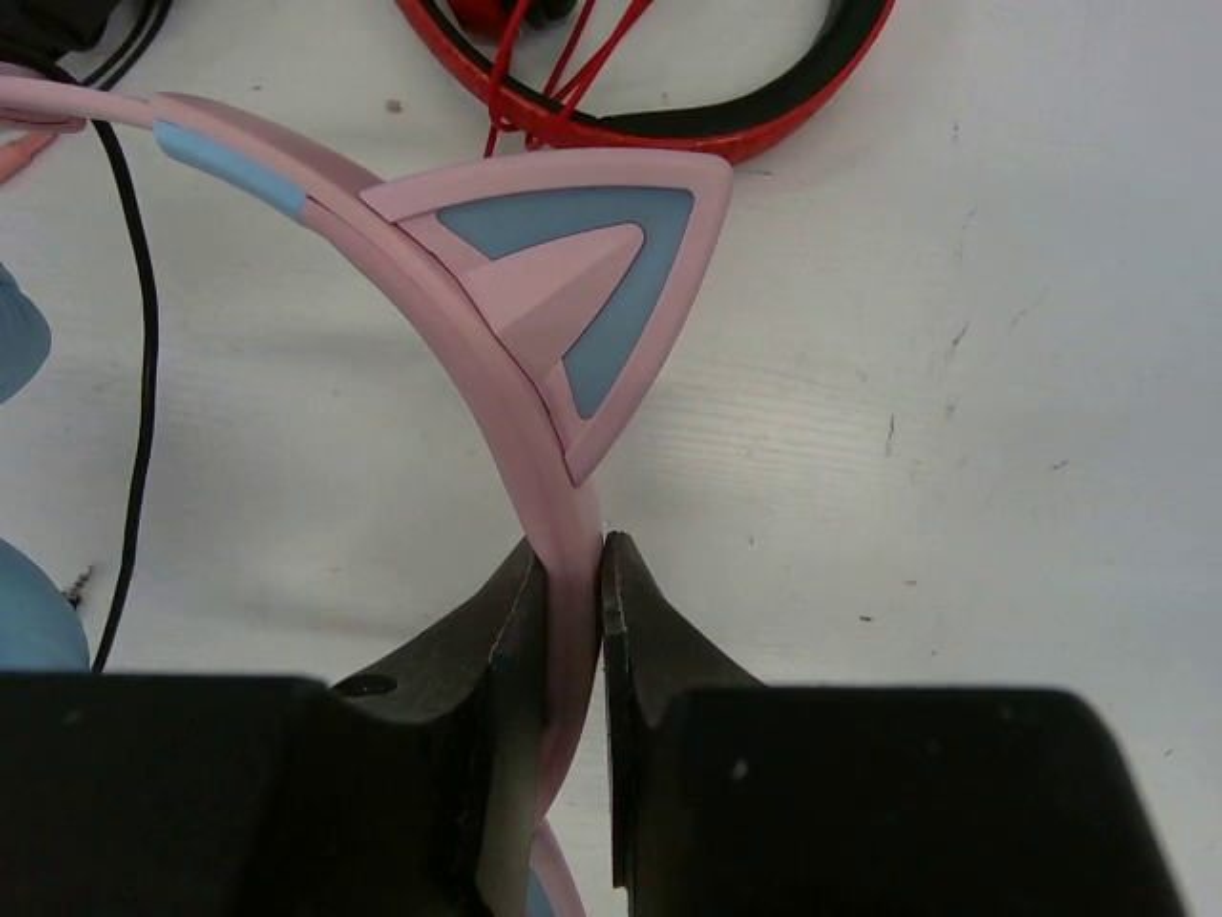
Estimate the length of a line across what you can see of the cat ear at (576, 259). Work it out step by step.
Real size ≈ 3.9 cm
Opposite edges: (489, 325), (713, 157)
Size in pixels = √((713 − 489)² + (325 − 157)²) = 280 px
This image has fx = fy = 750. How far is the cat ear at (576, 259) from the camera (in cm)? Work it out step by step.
Distance = focal length × real size / size in pixels = 750 × 3.9 / 280 = 10.4 cm
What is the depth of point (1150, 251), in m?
0.276
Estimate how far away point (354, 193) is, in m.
0.106
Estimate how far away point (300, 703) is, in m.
0.037
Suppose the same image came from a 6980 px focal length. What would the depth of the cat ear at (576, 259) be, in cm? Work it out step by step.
Distance = focal length × real size / size in pixels = 6980 × 3.9 / 280 = 97.2 cm
